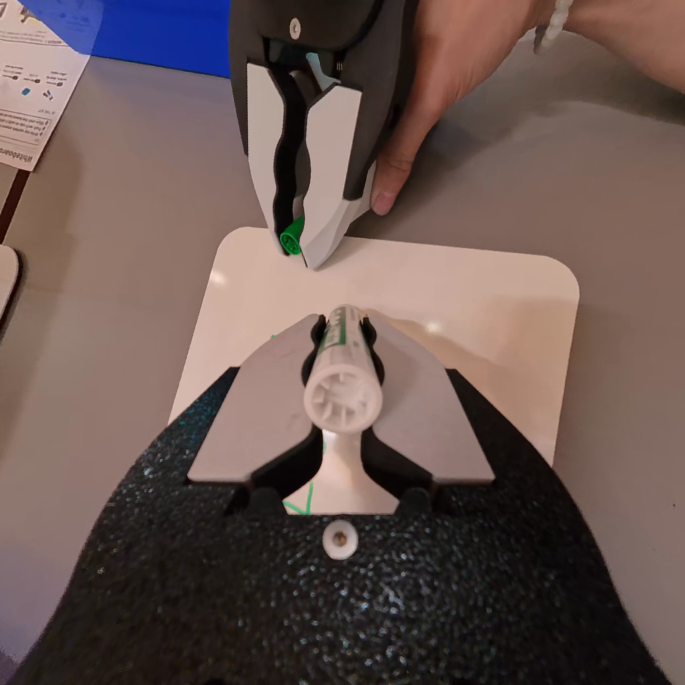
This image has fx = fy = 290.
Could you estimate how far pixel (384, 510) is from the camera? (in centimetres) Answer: Roughly 15.9 cm
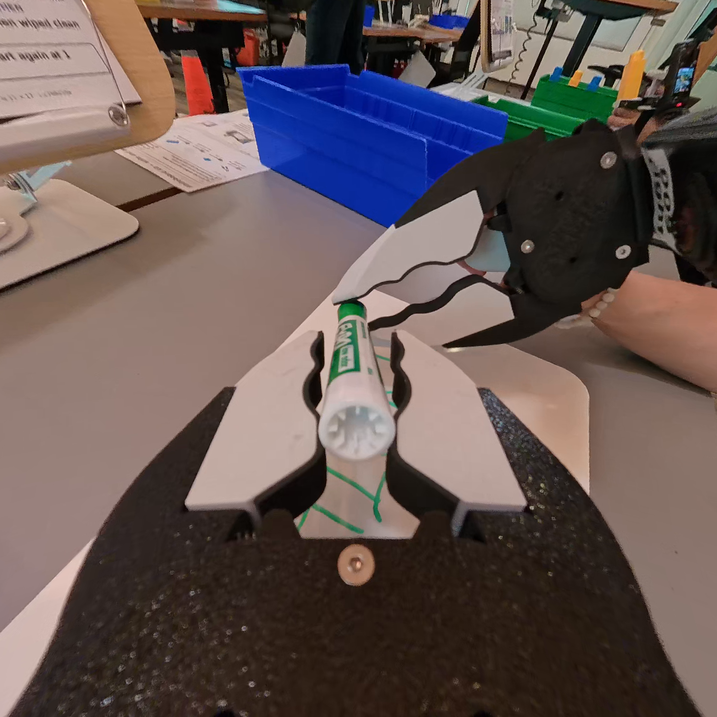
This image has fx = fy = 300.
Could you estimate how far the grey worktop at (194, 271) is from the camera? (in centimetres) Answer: Roughly 28.1 cm
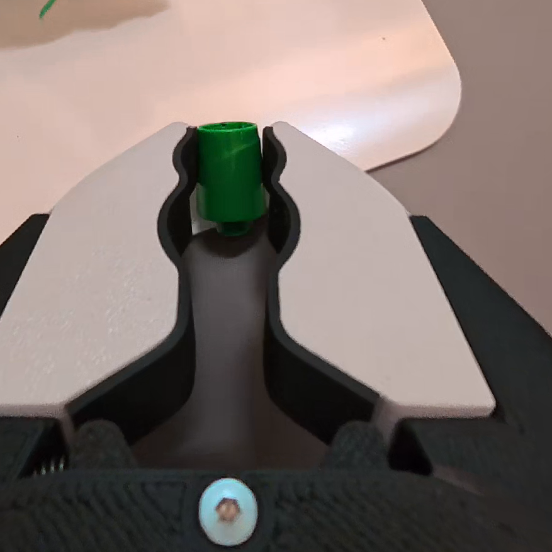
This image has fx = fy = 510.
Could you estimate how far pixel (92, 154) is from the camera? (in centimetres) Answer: Roughly 14.4 cm
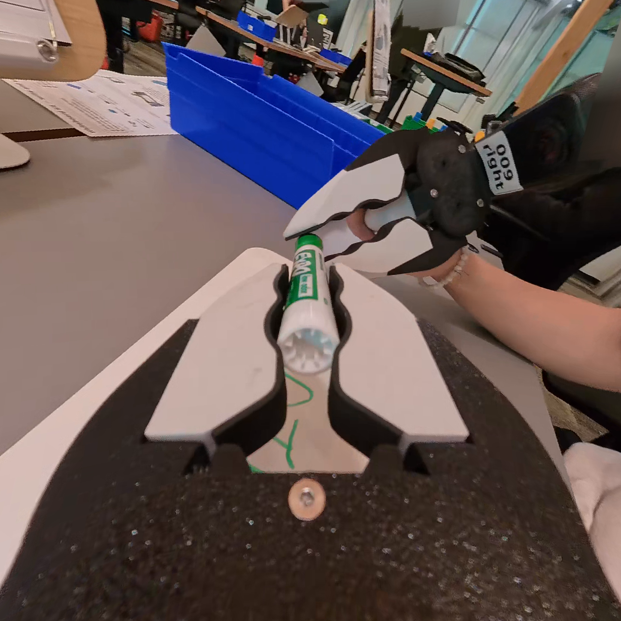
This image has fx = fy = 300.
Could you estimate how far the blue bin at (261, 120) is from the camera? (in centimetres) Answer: Roughly 35.5 cm
